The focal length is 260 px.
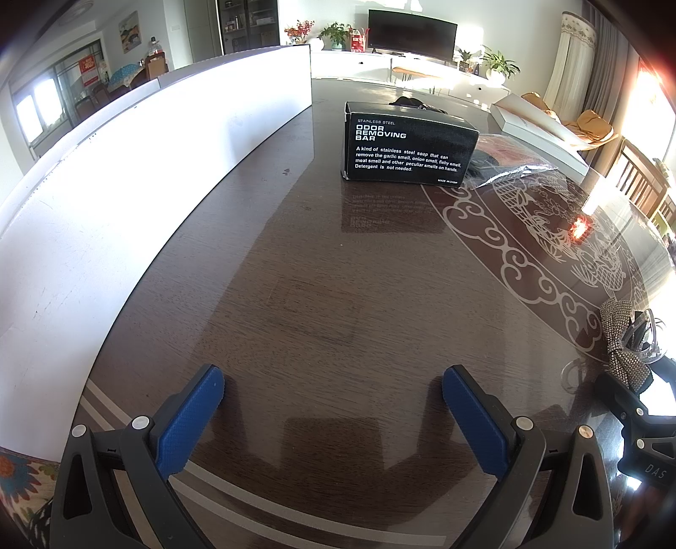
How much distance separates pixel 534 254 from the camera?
0.499 ft

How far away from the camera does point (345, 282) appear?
0.452ft

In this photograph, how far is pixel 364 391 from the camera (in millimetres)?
107

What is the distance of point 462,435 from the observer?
0.094 meters

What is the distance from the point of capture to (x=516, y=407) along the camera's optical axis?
9.8 cm

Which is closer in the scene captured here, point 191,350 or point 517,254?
point 191,350

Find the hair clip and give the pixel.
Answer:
[630,346]

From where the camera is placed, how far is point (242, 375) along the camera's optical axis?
111 mm

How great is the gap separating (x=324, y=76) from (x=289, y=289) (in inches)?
117.78

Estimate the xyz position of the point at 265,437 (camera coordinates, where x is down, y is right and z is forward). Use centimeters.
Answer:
(6.1, -2.8, 9.6)

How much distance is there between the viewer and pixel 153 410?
0.321 feet

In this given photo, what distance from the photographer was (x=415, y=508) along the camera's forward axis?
77 millimetres

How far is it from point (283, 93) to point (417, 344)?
28.8 cm

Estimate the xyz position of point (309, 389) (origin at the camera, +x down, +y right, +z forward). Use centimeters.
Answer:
(4.2, -0.9, 10.8)

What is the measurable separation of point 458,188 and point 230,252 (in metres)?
0.185

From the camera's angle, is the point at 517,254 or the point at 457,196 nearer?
the point at 517,254

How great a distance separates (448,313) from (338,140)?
202 mm

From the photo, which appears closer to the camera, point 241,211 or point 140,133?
point 140,133
